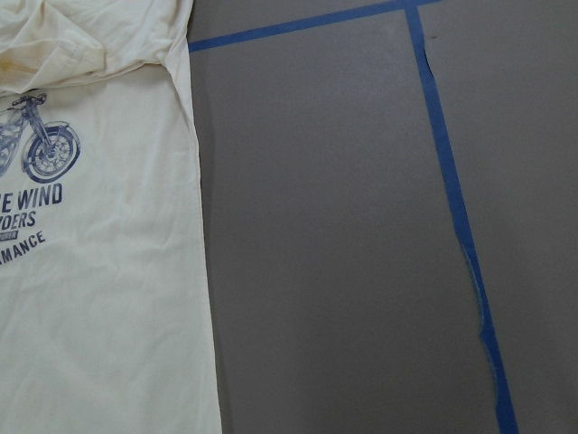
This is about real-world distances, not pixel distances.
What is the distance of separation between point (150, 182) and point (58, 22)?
197 mm

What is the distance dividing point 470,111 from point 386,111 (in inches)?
2.27

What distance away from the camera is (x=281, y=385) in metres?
0.262

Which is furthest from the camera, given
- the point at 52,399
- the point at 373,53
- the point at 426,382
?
the point at 373,53

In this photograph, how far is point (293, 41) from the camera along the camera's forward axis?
342 millimetres

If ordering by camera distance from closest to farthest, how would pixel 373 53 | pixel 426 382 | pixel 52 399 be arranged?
pixel 426 382 → pixel 52 399 → pixel 373 53

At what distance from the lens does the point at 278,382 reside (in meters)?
0.263

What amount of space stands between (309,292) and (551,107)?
210 millimetres

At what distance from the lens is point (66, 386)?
0.923 feet

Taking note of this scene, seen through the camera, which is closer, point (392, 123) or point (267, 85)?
point (392, 123)

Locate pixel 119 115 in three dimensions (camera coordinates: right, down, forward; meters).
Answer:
(-0.141, -0.083, 0.346)

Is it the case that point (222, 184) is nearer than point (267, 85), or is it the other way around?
point (222, 184)

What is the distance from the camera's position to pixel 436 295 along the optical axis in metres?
0.263

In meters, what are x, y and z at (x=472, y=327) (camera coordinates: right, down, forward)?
(0.111, 0.068, 0.254)

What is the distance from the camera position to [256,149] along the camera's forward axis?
12.47 inches

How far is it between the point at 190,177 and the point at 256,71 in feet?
0.336

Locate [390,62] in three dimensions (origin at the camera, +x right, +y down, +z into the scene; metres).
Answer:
(0.077, -0.117, 0.320)

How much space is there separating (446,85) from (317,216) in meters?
0.136

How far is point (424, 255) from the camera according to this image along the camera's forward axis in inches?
10.70

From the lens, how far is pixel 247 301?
282mm

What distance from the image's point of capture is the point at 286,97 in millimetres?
327

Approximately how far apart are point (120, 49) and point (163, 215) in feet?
0.544

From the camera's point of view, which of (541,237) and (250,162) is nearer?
(541,237)
